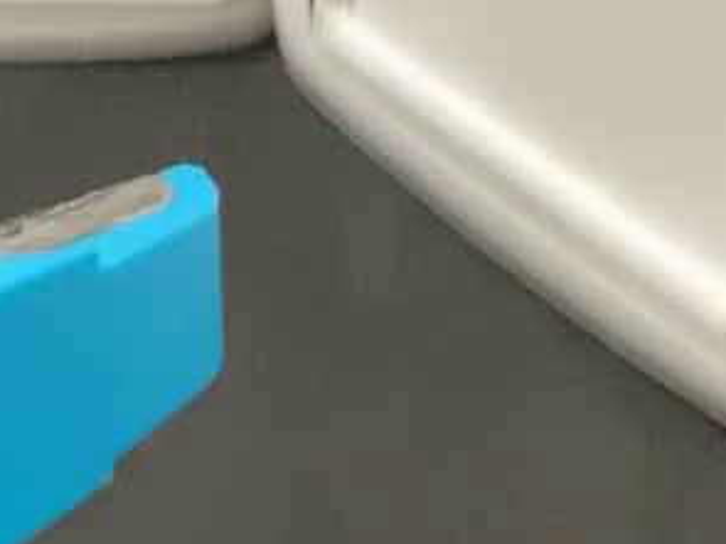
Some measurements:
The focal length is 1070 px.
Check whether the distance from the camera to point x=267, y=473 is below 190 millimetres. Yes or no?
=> no
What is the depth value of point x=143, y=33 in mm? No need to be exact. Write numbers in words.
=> four hundred fifty-nine millimetres
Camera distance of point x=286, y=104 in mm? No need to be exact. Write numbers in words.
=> four hundred sixty-three millimetres
